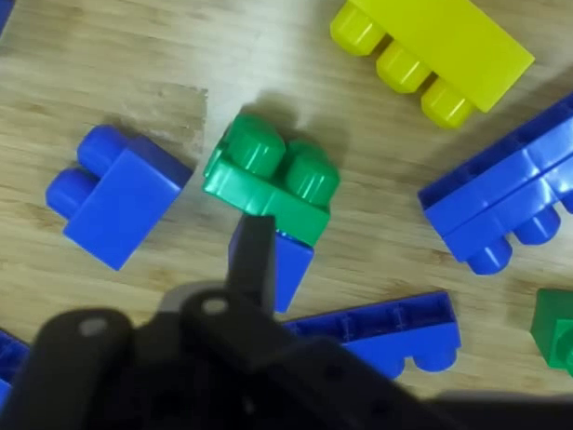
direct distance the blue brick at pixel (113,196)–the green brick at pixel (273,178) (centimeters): 9
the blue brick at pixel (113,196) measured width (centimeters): 7
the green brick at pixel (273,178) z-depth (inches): 13
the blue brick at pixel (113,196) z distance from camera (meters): 0.36
